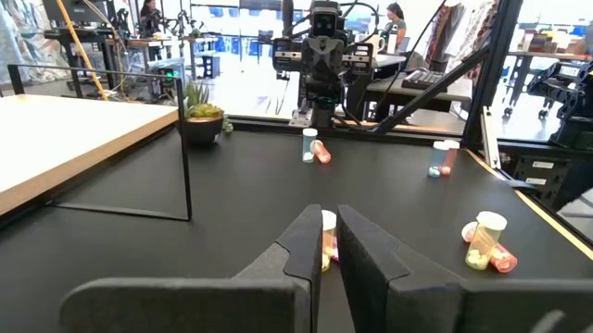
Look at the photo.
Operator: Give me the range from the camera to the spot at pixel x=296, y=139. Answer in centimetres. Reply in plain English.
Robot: The spot at pixel x=296, y=139 lies at roughly 70.5 centimetres from the camera.
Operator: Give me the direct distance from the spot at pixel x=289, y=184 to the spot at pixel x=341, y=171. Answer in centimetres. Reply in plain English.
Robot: The distance of the spot at pixel x=289, y=184 from the spot at pixel x=341, y=171 is about 11.2 centimetres.
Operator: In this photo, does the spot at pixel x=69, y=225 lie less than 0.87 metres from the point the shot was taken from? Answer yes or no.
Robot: yes
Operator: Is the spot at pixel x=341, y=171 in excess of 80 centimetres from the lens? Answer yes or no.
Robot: no
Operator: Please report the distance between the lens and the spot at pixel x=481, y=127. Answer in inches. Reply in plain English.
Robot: The spot at pixel x=481, y=127 has a depth from the camera of 27.3 inches.
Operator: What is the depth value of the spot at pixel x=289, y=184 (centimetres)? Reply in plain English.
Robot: The camera sees the spot at pixel x=289, y=184 at a depth of 49.5 centimetres.
